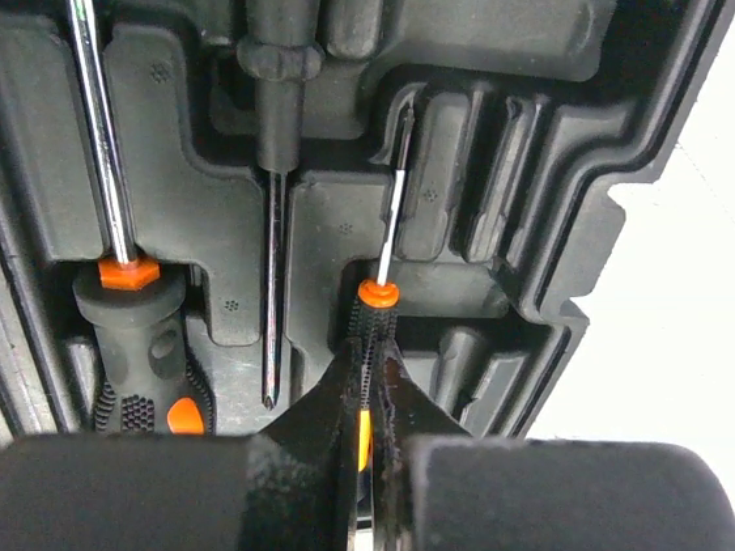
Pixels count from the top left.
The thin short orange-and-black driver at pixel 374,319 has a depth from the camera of 12 centimetres.
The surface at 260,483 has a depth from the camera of 3 centimetres.
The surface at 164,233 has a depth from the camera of 10 centimetres.
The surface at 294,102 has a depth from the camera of 9 centimetres.
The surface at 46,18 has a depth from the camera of 8 centimetres.
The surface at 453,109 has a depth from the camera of 10 centimetres.
